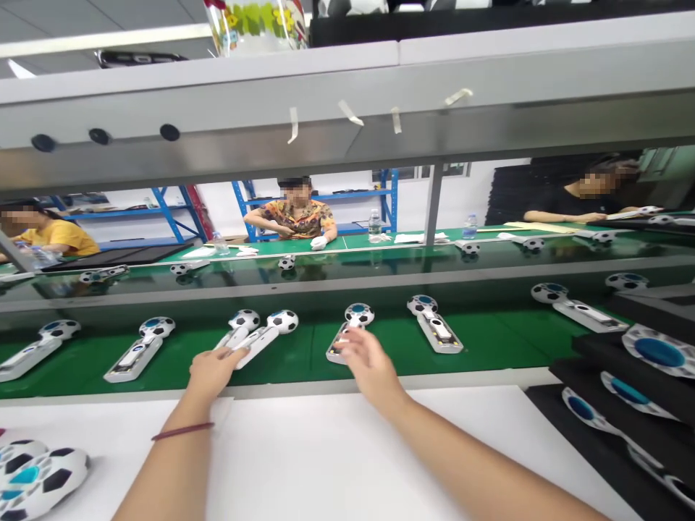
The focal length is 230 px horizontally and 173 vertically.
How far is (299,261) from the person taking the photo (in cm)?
156.2

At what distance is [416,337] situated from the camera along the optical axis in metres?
0.480

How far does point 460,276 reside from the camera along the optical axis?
0.798 metres

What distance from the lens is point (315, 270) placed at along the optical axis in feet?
5.560

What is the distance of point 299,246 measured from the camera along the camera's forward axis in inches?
52.01

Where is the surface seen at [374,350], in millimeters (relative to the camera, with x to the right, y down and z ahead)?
(35, 162, 310)

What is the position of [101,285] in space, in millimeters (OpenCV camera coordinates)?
(-1124, 154, 948)

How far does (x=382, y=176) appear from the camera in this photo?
3382mm

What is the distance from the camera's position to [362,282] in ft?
2.955

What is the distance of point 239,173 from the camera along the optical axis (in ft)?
5.328

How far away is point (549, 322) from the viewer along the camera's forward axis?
53.3 centimetres
